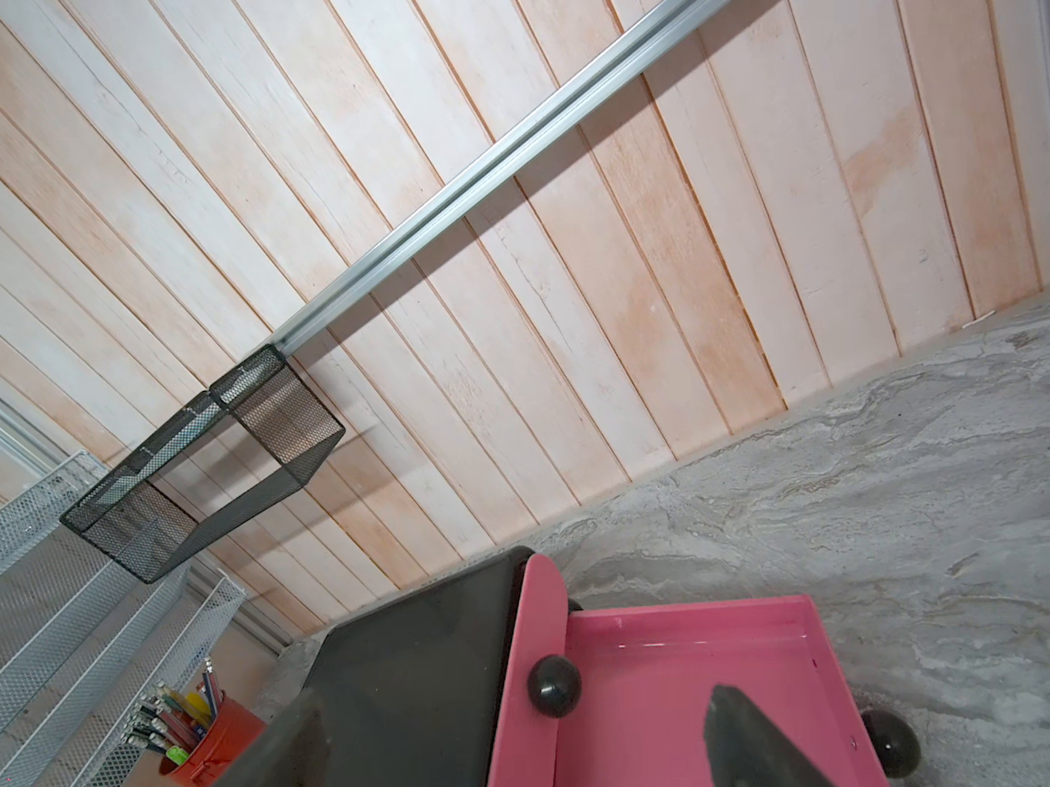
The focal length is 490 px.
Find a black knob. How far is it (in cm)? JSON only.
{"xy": [554, 686], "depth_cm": 27.7}
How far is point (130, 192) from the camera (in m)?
0.566
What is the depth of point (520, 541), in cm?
68.6
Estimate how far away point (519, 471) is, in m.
0.692
